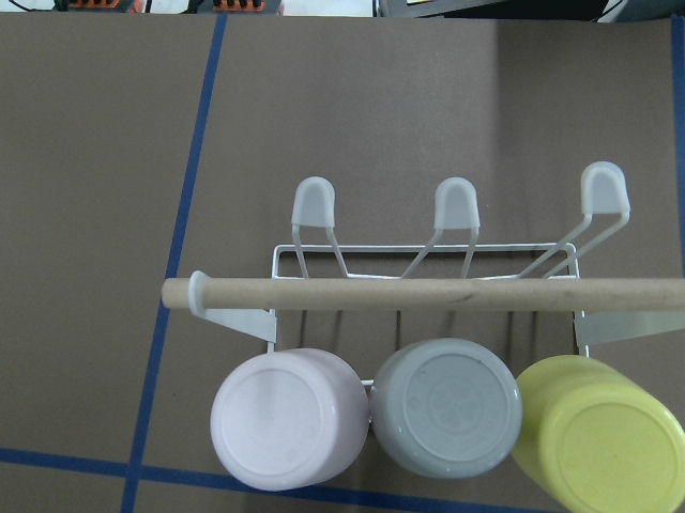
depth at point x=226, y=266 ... 39.9 centimetres.
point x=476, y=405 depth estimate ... 20.7 centimetres.
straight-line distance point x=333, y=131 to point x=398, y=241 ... 11.2 centimetres.
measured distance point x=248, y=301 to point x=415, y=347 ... 7.6 centimetres.
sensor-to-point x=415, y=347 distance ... 22.0 centimetres.
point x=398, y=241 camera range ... 39.1 centimetres.
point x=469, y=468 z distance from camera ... 20.1 centimetres.
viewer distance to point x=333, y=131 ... 42.2 centimetres.
